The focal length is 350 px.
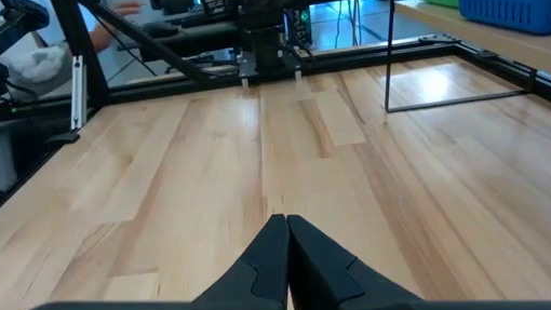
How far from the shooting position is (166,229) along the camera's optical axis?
0.343 meters

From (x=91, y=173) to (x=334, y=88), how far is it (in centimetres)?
42.5

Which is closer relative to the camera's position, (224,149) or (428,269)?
(428,269)

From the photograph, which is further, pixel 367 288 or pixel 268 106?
pixel 268 106

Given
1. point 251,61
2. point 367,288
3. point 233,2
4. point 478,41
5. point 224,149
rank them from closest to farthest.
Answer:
point 367,288
point 478,41
point 224,149
point 233,2
point 251,61

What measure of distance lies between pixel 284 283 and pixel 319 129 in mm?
447

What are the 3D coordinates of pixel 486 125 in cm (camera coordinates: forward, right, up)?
(45.6, 26.5, 3.6)

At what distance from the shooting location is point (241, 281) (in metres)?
0.064

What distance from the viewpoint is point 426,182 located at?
1.198ft

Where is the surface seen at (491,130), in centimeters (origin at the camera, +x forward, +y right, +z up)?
(44.3, 26.3, 3.0)

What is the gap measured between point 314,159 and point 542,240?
0.751ft

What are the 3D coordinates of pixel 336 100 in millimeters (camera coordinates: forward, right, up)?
(586, 99, 88)

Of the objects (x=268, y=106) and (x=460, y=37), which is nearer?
(x=460, y=37)

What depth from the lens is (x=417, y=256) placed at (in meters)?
0.283

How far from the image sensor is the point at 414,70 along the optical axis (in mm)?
675

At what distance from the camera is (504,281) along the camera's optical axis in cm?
25.5

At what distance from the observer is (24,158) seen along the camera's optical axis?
1.776 ft

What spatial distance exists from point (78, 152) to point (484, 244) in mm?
538

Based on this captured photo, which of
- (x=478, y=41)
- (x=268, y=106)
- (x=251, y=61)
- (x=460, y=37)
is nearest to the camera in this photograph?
(x=478, y=41)

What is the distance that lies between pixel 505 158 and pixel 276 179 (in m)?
0.248

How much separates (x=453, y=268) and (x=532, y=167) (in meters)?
0.176

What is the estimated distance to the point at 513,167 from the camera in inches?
14.61

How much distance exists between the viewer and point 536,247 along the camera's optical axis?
0.911 feet
